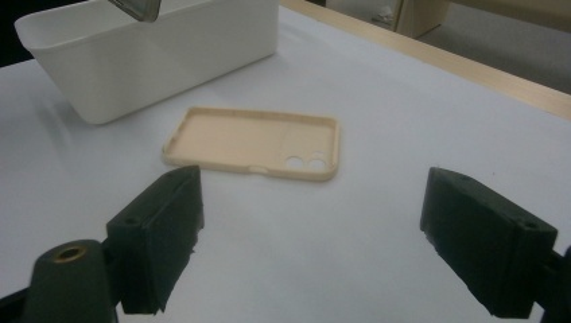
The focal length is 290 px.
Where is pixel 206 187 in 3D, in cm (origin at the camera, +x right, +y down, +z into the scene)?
(-7.0, 2.4, 26.1)

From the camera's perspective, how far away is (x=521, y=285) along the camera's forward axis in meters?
0.07

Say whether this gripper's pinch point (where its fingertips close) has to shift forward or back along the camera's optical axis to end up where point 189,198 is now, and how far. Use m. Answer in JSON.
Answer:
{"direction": "back", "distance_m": 0.027}

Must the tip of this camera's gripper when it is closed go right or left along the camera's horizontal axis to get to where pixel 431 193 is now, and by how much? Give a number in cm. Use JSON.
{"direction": "right", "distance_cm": 3.8}

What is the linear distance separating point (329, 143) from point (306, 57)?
175mm

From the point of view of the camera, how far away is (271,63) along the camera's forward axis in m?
0.40

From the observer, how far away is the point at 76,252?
0.205 ft

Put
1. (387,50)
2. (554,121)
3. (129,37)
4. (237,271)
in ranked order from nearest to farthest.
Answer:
(237,271) → (129,37) → (554,121) → (387,50)

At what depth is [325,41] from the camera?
44.4 cm

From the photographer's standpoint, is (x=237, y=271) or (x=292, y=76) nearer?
(x=237, y=271)

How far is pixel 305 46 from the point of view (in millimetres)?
434

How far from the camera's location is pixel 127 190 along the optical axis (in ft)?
0.85

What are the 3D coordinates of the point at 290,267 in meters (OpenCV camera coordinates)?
(0.004, 0.076, 0.210)

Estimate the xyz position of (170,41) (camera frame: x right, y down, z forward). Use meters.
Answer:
(-0.123, -0.129, 0.312)

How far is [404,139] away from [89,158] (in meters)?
0.32

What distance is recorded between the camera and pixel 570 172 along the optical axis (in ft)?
0.85

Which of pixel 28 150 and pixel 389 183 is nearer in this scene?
pixel 389 183

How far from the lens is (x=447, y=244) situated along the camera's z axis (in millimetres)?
87

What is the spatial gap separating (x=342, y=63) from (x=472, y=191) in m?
0.35

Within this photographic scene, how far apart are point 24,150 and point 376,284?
358 mm

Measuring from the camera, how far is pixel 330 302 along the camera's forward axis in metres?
0.19

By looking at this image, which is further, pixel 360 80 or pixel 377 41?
pixel 377 41

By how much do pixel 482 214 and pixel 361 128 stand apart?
0.24 m

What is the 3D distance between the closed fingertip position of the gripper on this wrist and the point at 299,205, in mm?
136

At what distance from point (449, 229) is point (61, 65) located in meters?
0.33

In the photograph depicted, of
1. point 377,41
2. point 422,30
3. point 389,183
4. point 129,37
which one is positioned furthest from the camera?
point 422,30

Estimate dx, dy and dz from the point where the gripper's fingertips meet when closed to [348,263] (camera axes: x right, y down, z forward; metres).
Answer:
(0.037, 0.067, 0.098)
